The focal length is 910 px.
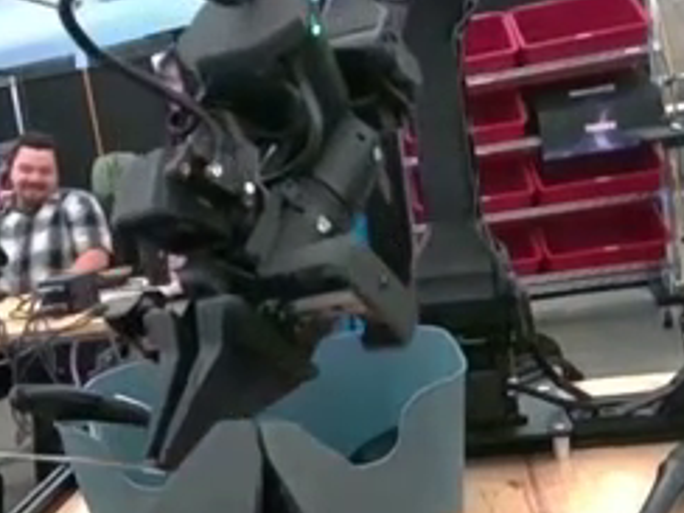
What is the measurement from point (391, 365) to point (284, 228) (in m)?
0.291

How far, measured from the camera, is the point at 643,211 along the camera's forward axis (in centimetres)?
397.0

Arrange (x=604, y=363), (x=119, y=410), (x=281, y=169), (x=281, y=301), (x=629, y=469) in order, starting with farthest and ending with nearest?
1. (x=604, y=363)
2. (x=629, y=469)
3. (x=119, y=410)
4. (x=281, y=169)
5. (x=281, y=301)

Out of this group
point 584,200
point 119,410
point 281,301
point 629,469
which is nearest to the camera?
point 281,301

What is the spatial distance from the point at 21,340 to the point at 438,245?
5.509 feet

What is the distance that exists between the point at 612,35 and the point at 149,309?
372.2 centimetres

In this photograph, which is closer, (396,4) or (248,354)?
(248,354)

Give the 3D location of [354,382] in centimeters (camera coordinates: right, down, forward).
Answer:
(0.7, 10.0, 72.5)

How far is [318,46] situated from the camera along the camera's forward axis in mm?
435

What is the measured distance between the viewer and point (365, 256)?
0.381 m

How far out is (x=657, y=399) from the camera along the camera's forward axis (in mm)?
785

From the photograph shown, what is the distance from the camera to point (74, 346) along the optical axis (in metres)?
2.278

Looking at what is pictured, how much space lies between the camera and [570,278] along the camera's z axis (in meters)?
3.980

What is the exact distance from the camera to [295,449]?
0.308 feet

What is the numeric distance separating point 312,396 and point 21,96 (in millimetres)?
4397

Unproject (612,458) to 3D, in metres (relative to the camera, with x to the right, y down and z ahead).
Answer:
(0.204, 0.157, 0.742)

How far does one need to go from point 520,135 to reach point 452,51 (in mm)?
3278

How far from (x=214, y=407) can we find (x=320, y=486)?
33.0 centimetres

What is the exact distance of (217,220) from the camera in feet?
1.368

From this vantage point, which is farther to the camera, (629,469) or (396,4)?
(629,469)

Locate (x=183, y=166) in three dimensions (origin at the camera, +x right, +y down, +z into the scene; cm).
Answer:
(-7.3, -4.1, 40.9)

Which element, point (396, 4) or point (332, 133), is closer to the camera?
point (332, 133)

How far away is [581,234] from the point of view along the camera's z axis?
398.9 cm
